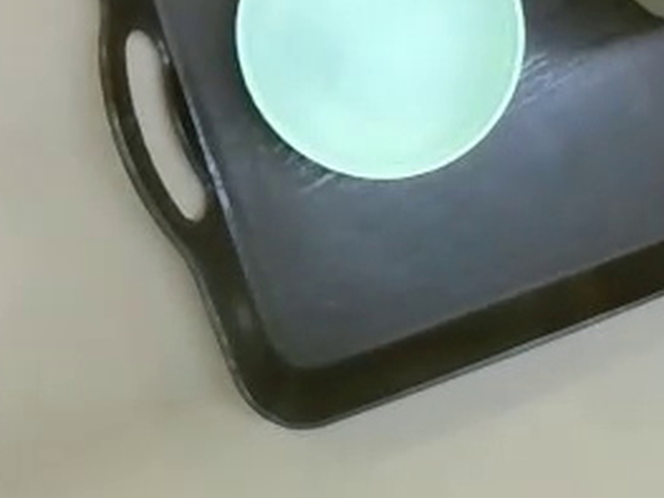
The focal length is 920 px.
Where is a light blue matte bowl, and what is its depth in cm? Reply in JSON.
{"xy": [382, 16], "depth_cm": 38.7}
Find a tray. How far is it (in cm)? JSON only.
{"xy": [662, 150], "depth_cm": 45.6}
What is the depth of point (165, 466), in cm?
40.7
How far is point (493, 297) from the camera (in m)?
0.43
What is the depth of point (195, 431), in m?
0.41
